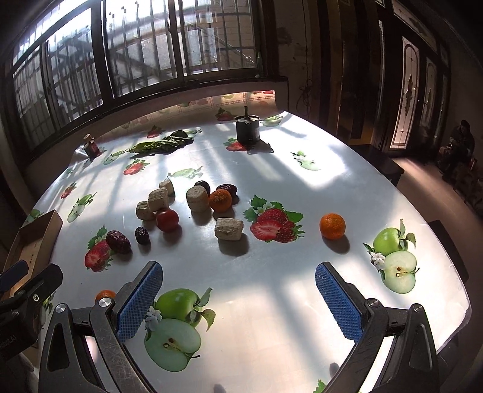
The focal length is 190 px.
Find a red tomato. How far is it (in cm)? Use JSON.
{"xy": [166, 219], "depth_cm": 22.9}
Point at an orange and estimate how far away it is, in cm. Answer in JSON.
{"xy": [332, 224], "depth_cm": 19.5}
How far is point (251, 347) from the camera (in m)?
0.131
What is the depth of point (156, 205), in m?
0.234
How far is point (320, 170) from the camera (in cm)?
31.2
